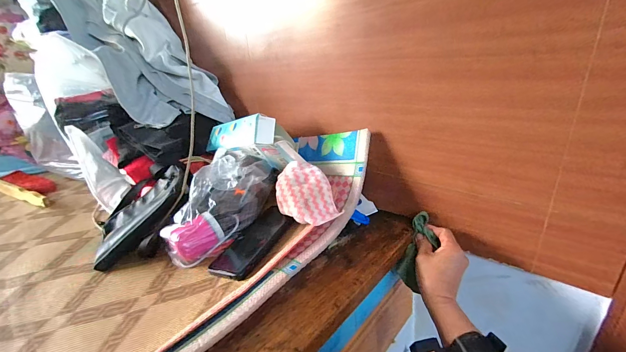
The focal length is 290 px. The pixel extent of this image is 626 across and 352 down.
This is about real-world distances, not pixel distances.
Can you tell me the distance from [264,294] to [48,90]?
0.725 meters

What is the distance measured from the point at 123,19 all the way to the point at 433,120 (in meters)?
0.784

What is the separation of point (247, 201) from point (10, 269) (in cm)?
44.2

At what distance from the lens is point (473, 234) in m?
0.458

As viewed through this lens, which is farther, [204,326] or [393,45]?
[393,45]

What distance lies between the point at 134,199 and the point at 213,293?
1.108 feet

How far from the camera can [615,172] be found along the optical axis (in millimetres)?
327

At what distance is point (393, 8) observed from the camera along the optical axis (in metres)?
0.429

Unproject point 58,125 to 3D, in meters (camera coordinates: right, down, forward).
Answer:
(-0.613, -0.121, 0.706)

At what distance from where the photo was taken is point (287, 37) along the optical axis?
1.868ft

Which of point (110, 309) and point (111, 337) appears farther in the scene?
point (110, 309)

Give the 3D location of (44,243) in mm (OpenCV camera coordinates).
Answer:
(-531, 134, 580)

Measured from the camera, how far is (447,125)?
42.2cm

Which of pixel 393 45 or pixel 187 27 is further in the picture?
pixel 187 27

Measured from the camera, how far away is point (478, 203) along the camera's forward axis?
0.430 metres

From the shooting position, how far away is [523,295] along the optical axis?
1.492 feet

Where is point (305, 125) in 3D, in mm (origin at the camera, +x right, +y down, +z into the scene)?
(-16, -106, 620)

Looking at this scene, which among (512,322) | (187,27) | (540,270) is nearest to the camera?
(540,270)

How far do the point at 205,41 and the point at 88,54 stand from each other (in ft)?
0.867

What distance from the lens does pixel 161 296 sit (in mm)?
426

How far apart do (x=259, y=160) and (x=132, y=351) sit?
1.199 feet

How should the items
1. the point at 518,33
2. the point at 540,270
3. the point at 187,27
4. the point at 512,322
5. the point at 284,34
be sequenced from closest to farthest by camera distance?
the point at 518,33 < the point at 540,270 < the point at 512,322 < the point at 284,34 < the point at 187,27

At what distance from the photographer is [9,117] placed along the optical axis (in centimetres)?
89.8
